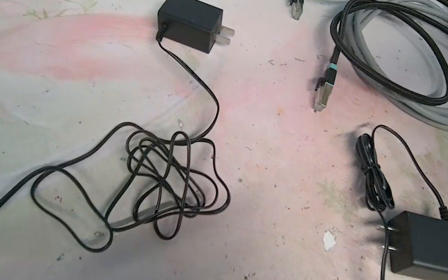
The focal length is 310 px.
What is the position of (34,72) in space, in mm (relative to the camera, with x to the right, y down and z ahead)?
(-143, -50, 260)

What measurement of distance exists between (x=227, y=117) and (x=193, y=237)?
3.63 inches

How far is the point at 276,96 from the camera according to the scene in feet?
0.897

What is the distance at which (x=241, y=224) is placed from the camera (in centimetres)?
21.4

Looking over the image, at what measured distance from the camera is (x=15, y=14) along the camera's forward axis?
0.945 ft

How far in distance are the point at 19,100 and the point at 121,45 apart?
8.5cm

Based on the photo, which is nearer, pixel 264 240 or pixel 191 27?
pixel 264 240

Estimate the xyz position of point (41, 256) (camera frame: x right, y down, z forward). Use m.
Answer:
(-0.101, 0.061, 0.196)

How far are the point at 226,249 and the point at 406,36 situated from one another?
0.318 m

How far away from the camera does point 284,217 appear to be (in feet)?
0.720

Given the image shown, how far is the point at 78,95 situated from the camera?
0.253 metres

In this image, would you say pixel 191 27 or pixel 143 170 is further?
pixel 191 27

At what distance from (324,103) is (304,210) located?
92mm

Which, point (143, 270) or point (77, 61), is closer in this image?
point (143, 270)

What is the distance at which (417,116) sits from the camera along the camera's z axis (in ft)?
0.910

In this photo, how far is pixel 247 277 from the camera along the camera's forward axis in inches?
7.79

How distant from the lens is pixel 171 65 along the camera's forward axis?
0.279m
